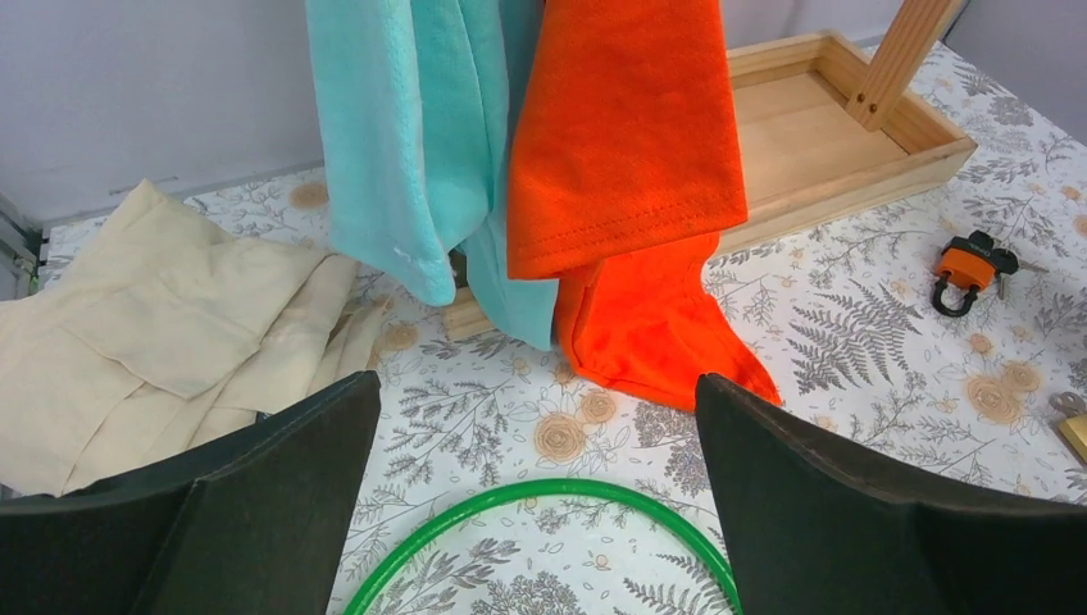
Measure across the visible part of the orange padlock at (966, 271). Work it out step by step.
True size ≈ 5.1 cm
Edges: (945, 246), (982, 290)
Size in pixels = sqrt((982 - 945)^2 + (290 - 246)^2) = 57 px
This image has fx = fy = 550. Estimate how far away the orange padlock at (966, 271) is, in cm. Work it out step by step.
Distance from the camera = focal length * true size / size in pixels = 550 * 5.1 / 57 = 49.2 cm
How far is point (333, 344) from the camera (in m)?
0.424
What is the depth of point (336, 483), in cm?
12.0
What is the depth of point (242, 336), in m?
0.394
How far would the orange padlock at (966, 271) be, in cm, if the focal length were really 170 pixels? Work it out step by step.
Distance from the camera = focal length * true size / size in pixels = 170 * 5.1 / 57 = 15.2 cm
